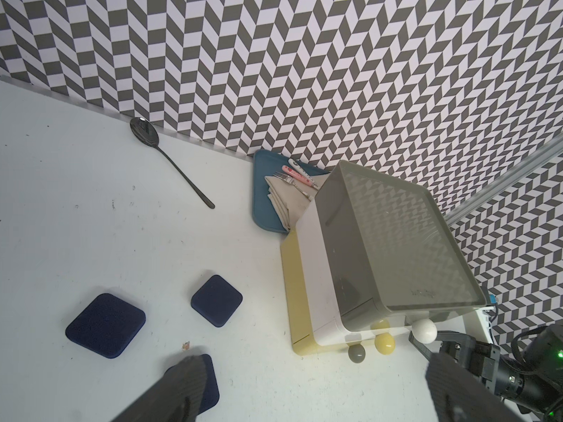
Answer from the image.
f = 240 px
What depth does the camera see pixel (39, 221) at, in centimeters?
34.6 centimeters
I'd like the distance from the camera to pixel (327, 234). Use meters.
0.322 meters
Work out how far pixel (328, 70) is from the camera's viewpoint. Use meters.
0.467 meters
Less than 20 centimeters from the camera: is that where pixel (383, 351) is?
Nope
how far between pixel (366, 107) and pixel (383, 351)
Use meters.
0.457 meters
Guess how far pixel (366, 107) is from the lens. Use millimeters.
527 millimeters
